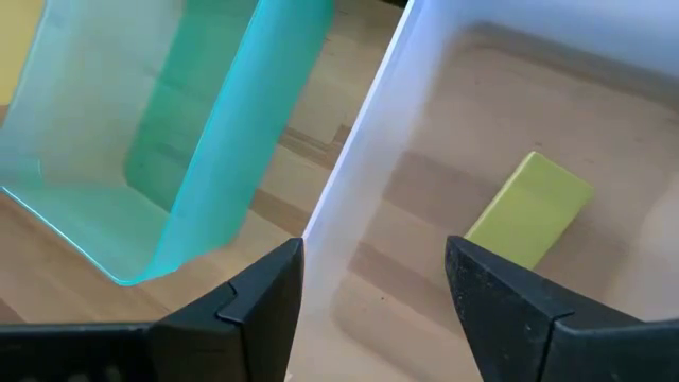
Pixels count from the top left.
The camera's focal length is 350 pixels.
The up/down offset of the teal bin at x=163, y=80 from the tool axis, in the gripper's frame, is 45 mm up.
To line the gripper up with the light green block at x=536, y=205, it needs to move 73 mm right.
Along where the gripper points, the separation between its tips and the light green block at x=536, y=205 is 44 mm.
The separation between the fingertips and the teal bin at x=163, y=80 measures 213 mm.
